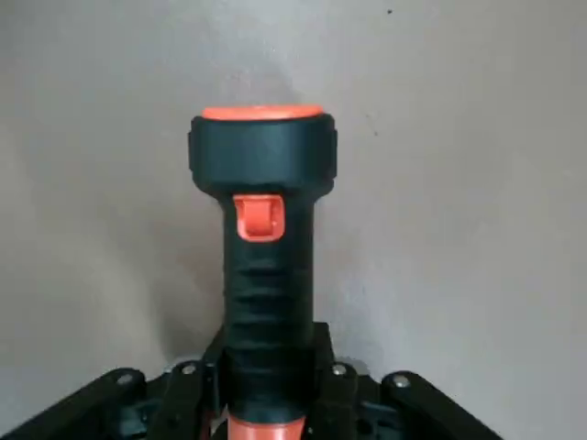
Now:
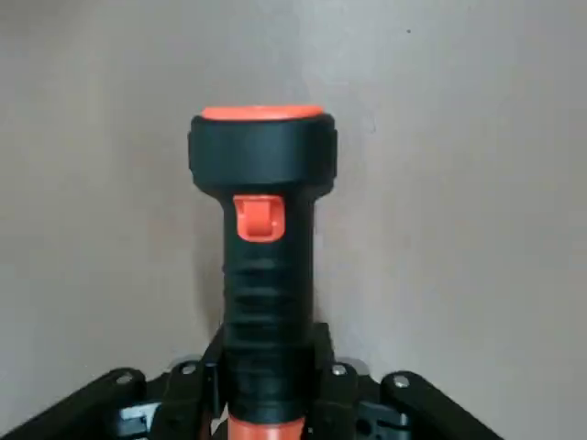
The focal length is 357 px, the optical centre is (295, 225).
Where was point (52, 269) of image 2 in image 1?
[64, 365]
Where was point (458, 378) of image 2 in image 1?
[512, 363]
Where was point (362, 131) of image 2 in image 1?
[363, 139]
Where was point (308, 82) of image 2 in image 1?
[293, 99]
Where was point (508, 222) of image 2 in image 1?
[532, 197]
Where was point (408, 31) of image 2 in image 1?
[388, 18]
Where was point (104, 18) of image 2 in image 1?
[44, 81]
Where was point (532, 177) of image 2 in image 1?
[548, 145]
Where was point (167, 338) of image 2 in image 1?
hidden
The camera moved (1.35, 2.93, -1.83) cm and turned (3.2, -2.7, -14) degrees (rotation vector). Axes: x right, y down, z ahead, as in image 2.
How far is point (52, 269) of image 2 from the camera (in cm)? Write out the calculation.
Match in image 1: (64, 365)
Lens distortion: small
Corrected for the turn = (64, 365) rotated by (-3.2, 2.7, 14) degrees = (54, 326)
Shift in y = 326 - 269 = 57 px
Pixels from centre = 326 - 225 = 101 px
Depth = (focal length * move down - pixels from centre * move ahead) / shift = (357 * 2.93 - 101 * (-1.83)) / 57 = (1046.01 - (-184.83)) / 57 = 1230.84 / 57 = 21.6 cm
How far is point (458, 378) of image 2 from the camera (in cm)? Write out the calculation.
Match in image 1: (512, 363)
Lens distortion: small
Corrected for the turn = (512, 363) rotated by (-3.2, 2.7, 14) degrees = (497, 445)
Shift in y = 445 - 378 = 67 px
Pixels from centre = 445 - 225 = 220 px
Depth = (focal length * move down - pixels from centre * move ahead) / shift = (357 * 2.93 - 220 * (-1.83)) / 67 = (1046.01 - (-402.6)) / 67 = 1448.61 / 67 = 21.6 cm
